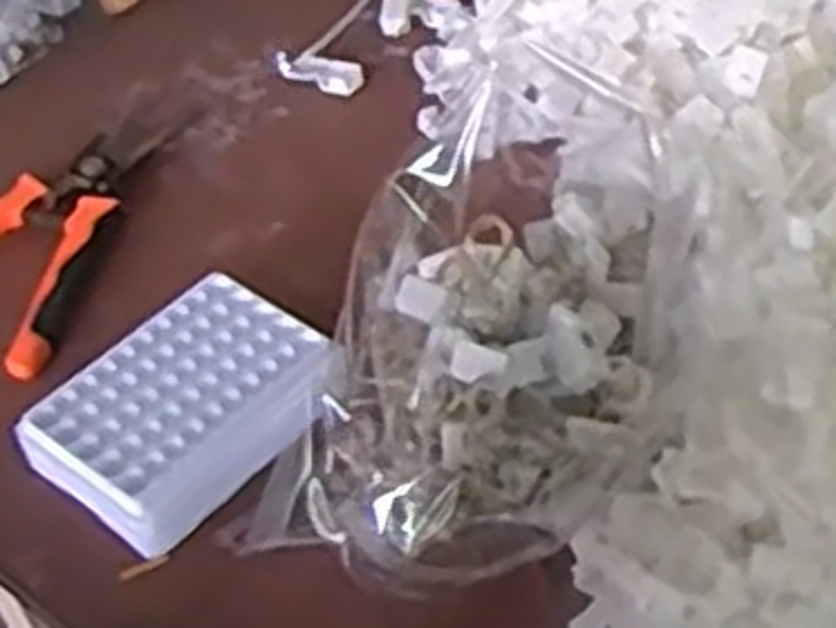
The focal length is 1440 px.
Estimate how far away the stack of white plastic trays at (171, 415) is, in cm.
68.2
